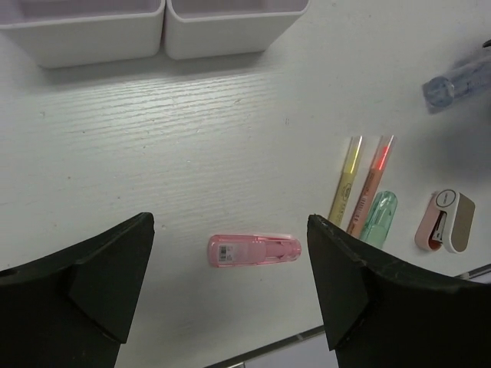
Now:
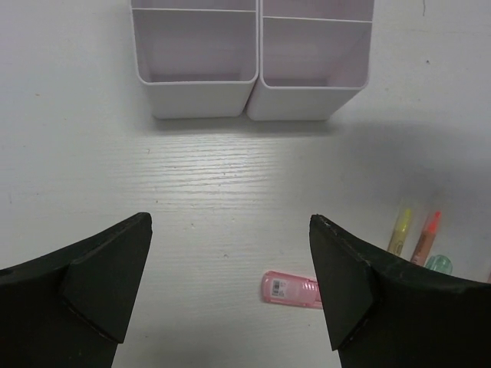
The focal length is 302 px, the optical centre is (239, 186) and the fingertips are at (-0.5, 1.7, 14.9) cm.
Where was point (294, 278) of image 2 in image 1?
[242, 239]
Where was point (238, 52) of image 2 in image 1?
out of view
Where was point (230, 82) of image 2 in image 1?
[128, 16]
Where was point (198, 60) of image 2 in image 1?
out of view
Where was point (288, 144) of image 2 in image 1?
[221, 86]
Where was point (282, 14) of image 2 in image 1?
out of view
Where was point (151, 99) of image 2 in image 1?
[23, 46]
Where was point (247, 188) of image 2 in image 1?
[178, 146]
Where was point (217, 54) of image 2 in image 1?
out of view
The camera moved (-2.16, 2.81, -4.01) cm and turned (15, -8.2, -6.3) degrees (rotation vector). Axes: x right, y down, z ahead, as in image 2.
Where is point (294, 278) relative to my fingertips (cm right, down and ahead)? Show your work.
In image 1: (242, 239)
Lens distortion: small
Corrected for the turn = (242, 239) rotated by (-15, 8.2, 6.3) degrees = (277, 330)
Shift in y = 330 − 278 = 52 px
Pixels from centre = 330 − 186 = 144 px
Depth = (focal length × move down − pixels from centre × move ahead) / shift = (302 × 2.81 − 144 × (-4.01)) / 52 = (848.62 − (-577.44)) / 52 = 1426.06 / 52 = 27.4 cm
Right of the camera = (x − centre x) × depth / focal length = (294 − 239) × 27.4 / 302 = 5.0 cm
Down from the camera = (y − centre y) × depth / focal length = (278 − 186) × 27.4 / 302 = 8.3 cm
From the fingertips = (right, down, depth) − fingertips = (5.0, 8.3, 27.4) − (-0.5, 1.7, 14.9) = (5.5, 6.6, 12.5) cm
Between the fingers? no
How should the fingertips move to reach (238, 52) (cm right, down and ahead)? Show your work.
In image 1: out of view, so can't triangulate
Depth ≈ 27.2 cm
Right of the camera = (x − centre x) × depth / focal length = (238 − 239) × 27.2 / 302 = -0.1 cm
Down from the camera = (y − centre y) × depth / focal length = (52 − 186) × 27.2 / 302 = -12.1 cm
From the fingertips = (right, down, depth) − fingertips = (-0.1, -12.1, 27.2) − (-0.5, 1.7, 14.9) = (0.4, -13.8, 12.3) cm
Between the fingers? no
